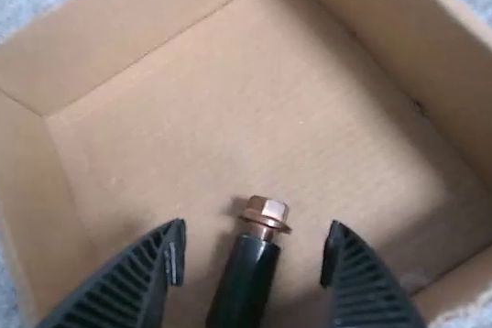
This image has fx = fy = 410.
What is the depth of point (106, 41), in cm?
18.2
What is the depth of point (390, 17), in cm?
15.5
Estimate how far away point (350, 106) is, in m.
0.17
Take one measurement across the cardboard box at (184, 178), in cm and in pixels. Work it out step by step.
Real span ≈ 15.9 cm
Opposite edges: (14, 281), (467, 8)
Span in pixels = √((467 - 14)² + (281 - 8)²) = 529 px
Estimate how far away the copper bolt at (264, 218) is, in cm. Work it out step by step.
Real span ≈ 1.7 cm
Opposite edges: (243, 211), (288, 226)
Span in pixels = √((288 - 243)² + (226 - 211)²) = 47 px
Depth = focal length · real span / span in pixels = 410 · 1.7 / 47 = 14.8 cm
